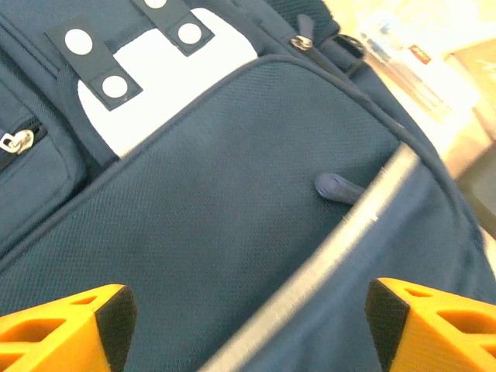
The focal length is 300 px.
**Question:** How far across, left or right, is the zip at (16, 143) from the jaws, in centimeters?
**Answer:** My estimate is 12.9 centimeters to the left.

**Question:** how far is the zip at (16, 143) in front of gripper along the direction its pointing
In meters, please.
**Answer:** Still 0.090 meters.

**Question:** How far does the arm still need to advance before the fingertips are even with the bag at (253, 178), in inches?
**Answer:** 3.3 inches along the approach axis.

